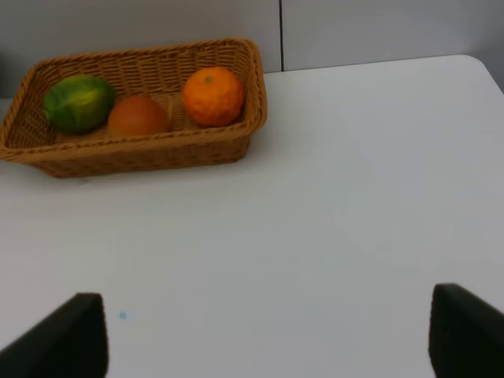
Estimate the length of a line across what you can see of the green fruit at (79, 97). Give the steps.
True size ≈ 7.1 cm
Opposite edges: (79, 75), (79, 133)
Size in pixels = 133 - 75 = 58 px
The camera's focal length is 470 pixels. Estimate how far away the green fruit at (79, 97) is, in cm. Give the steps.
Distance from the camera = focal length * true size / size in pixels = 470 * 7.1 / 58 = 57.5 cm
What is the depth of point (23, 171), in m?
0.59
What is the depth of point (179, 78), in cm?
66.8
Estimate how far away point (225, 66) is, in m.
0.66
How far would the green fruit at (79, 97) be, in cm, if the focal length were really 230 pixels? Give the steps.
Distance from the camera = focal length * true size / size in pixels = 230 * 7.1 / 58 = 28.2 cm
